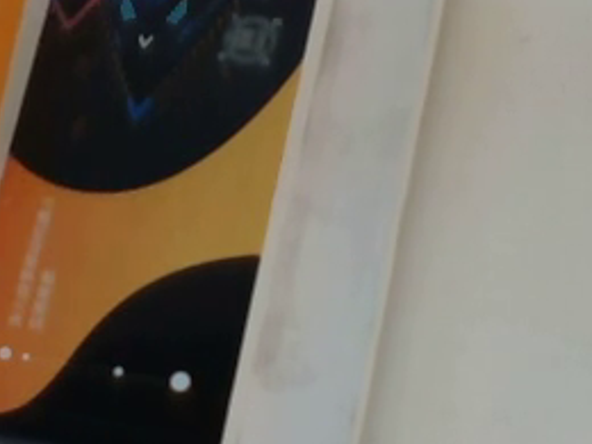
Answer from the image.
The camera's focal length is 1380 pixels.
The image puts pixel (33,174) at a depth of 33.1 cm.
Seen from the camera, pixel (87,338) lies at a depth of 31.5 cm.
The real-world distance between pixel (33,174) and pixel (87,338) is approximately 4.5 cm.
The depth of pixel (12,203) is 32.9 cm.
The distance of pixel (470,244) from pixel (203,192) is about 7.6 cm.
